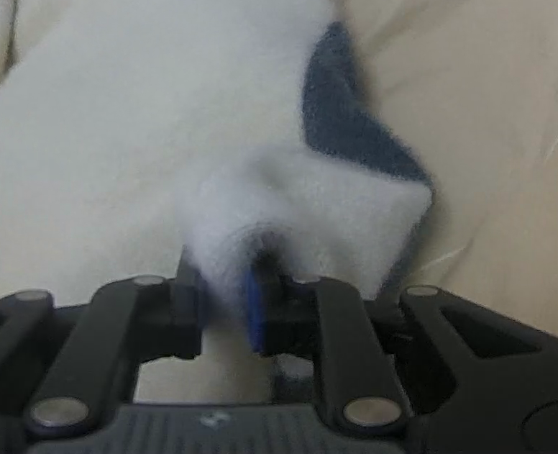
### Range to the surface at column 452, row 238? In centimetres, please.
It's about 17.7 centimetres away.

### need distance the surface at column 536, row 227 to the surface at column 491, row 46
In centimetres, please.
Just about 8.7 centimetres.

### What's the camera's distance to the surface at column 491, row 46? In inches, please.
Close to 8.0 inches.

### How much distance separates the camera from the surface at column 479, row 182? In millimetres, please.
Approximately 181 millimetres.

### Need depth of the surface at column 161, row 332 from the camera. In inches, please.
It's roughly 3.8 inches from the lens.

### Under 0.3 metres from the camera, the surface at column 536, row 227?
Yep

